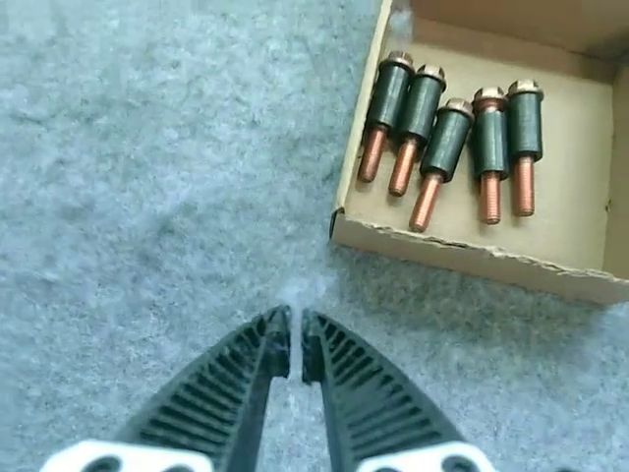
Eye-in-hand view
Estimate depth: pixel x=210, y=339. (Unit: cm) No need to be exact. 22 cm
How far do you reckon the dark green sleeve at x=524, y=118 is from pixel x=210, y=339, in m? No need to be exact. 0.20 m
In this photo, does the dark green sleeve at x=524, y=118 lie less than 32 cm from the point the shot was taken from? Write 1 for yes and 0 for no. 1
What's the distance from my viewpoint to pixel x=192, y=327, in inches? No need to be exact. 9 in
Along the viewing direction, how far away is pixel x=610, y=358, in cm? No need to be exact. 23 cm
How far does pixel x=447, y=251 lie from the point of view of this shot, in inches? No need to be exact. 8 in
